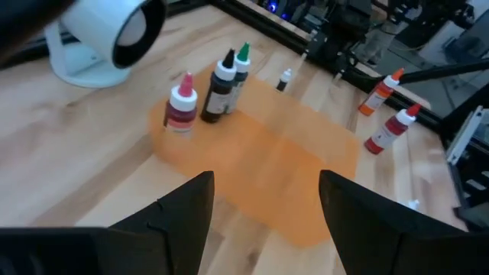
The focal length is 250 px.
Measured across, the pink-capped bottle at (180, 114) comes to 29 mm.
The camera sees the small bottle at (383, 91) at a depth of 541 mm.
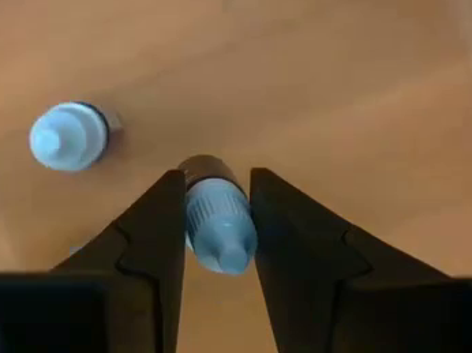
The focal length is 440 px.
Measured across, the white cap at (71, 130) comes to 17 mm.
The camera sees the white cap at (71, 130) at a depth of 103 mm.
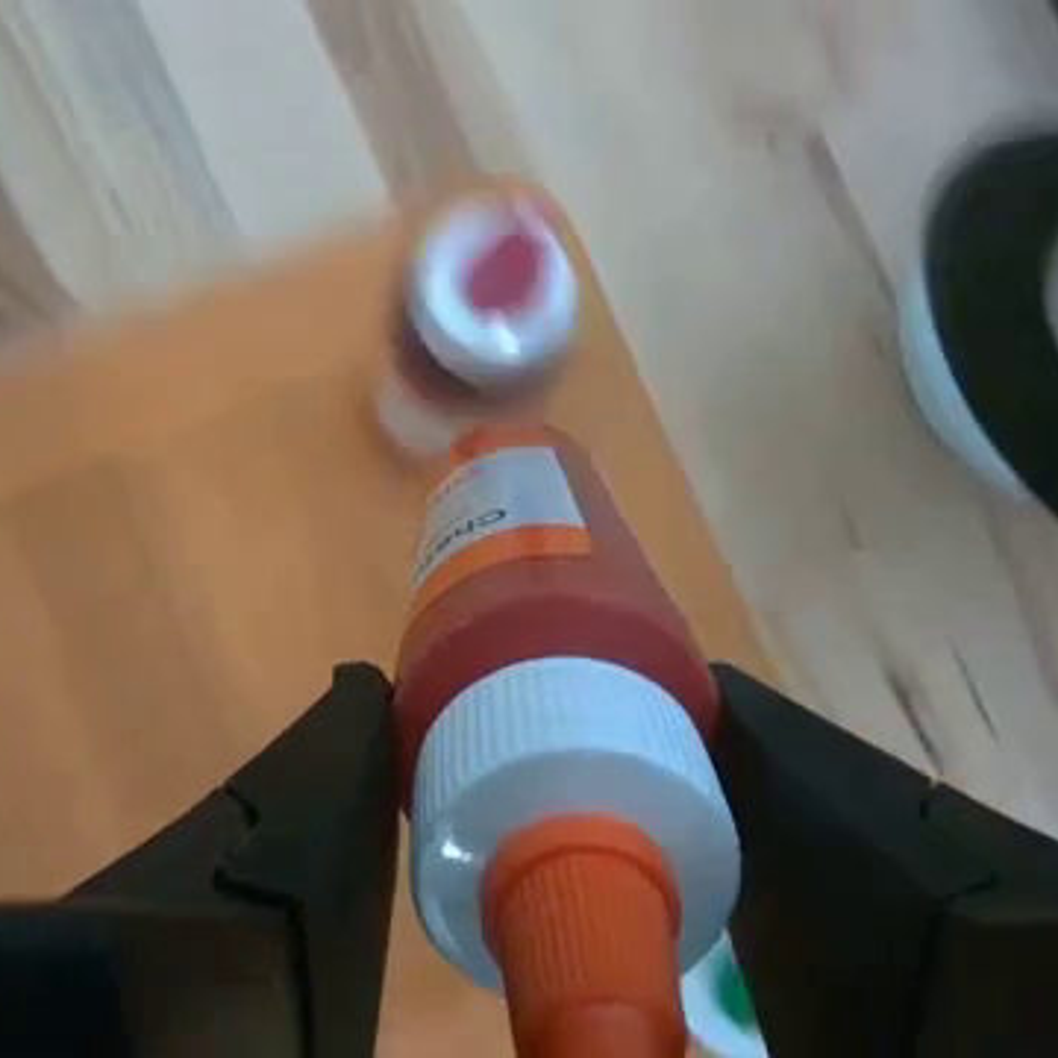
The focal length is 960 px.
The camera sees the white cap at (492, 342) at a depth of 168 mm.
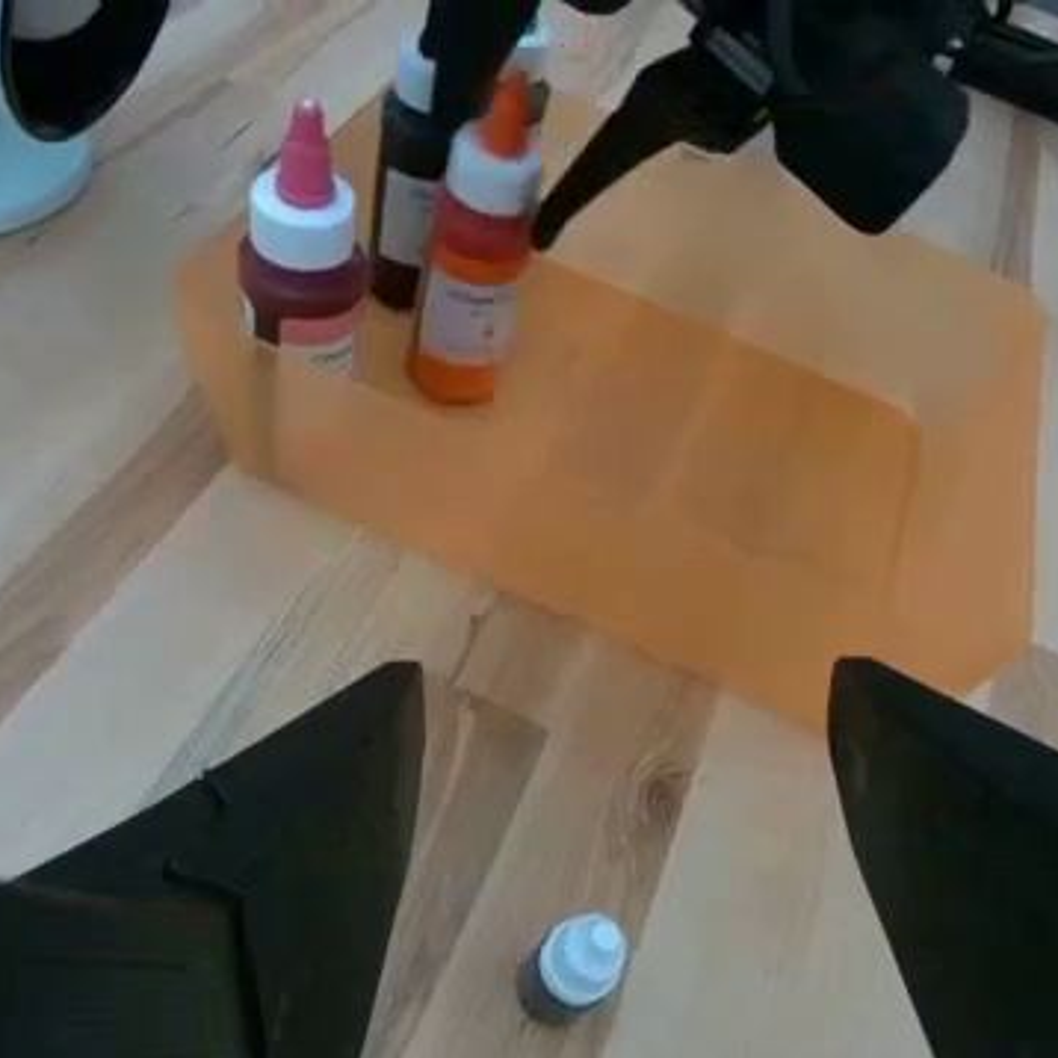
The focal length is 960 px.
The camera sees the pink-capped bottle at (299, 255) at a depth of 250 mm.
